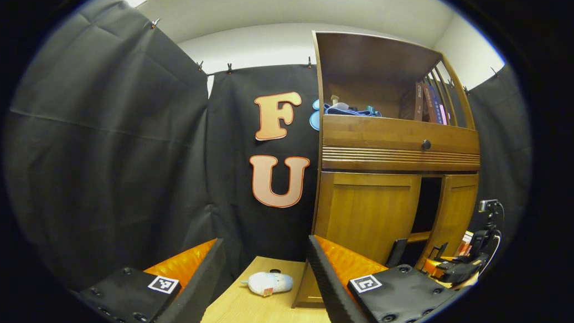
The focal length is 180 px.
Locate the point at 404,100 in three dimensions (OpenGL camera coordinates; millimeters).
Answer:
(577, 323, -670)

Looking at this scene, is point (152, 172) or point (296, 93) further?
point (296, 93)

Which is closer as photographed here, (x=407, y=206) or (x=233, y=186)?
(x=407, y=206)

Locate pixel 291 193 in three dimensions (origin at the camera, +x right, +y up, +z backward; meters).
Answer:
(0.025, -0.191, -0.915)

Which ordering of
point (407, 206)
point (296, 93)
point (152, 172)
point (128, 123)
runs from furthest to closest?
point (296, 93), point (152, 172), point (128, 123), point (407, 206)

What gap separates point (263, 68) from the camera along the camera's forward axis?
3.478ft

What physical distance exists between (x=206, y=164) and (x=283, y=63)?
0.924 meters

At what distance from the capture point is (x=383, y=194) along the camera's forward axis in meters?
0.394

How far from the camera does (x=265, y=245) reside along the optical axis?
3.181ft

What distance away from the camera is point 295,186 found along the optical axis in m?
0.911

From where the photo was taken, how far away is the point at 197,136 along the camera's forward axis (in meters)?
0.942

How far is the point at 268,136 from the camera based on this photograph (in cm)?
97.2

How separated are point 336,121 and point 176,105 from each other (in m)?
0.796

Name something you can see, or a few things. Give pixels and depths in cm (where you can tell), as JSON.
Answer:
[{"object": "dark handle", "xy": [397, 252], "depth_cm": 36.2}, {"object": "small white plush toy", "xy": [269, 283], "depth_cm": 54.6}, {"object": "wooden shoe cabinet", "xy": [399, 145], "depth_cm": 37.8}, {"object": "knob", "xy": [425, 144]}]

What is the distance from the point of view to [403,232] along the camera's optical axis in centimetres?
37.8

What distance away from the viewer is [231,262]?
0.945 m

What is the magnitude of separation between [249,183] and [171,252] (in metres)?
0.635

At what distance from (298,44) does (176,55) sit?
1030 mm
